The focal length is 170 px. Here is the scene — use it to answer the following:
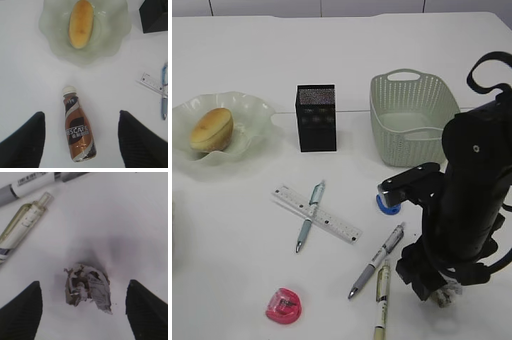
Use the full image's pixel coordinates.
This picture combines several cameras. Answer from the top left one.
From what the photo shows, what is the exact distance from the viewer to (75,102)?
40.2 centimetres

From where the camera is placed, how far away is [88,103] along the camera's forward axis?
17.30 inches

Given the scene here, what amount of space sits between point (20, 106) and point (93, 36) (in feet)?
0.865

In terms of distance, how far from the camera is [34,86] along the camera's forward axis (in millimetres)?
437

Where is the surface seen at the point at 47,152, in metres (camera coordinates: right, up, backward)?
(-0.089, -0.165, -0.421)

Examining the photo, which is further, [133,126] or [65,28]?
[65,28]

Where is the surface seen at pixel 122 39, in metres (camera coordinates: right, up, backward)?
(0.105, 0.119, -0.464)

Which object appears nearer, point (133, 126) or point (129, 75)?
point (133, 126)

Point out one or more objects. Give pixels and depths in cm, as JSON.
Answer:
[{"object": "ruler", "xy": [166, 91], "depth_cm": 44.5}, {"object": "coffee bottle", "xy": [78, 133], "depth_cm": 37.3}]

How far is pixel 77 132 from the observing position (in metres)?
0.373

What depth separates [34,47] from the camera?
1.470 ft

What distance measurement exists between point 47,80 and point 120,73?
7.56 inches

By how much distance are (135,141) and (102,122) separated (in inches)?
13.87

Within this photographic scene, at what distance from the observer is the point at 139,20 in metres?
0.472

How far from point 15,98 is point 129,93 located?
0.952ft

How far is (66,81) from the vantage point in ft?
1.452

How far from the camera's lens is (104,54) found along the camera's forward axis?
1.440 ft

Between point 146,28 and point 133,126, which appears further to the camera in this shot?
point 146,28
